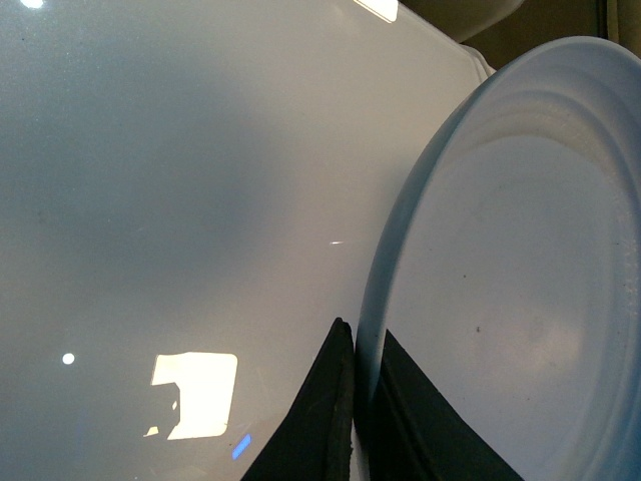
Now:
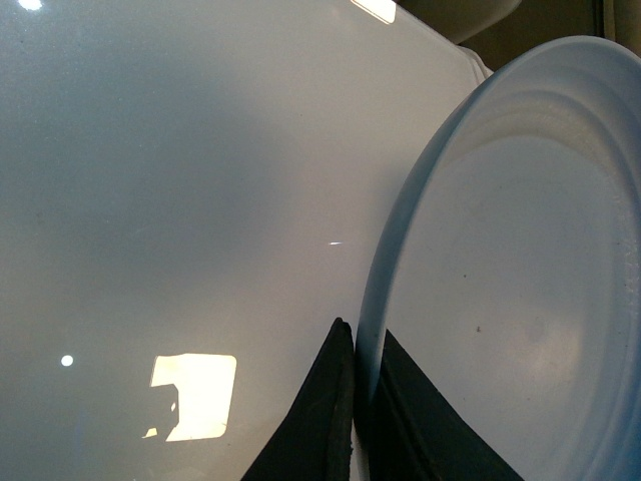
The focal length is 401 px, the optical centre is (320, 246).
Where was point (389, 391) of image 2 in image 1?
on the gripper
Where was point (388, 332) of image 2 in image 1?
on the gripper
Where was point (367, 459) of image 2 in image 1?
on the gripper
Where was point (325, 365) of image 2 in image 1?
on the gripper
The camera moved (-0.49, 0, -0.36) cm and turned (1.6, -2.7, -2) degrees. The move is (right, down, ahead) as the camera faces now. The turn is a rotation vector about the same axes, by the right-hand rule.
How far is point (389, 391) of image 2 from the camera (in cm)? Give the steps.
In image 1: it moves with the camera, so can't triangulate
Estimated depth ≈ 7.5 cm
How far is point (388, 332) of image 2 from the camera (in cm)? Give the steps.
In image 1: it moves with the camera, so can't triangulate
Estimated depth ≈ 9.0 cm
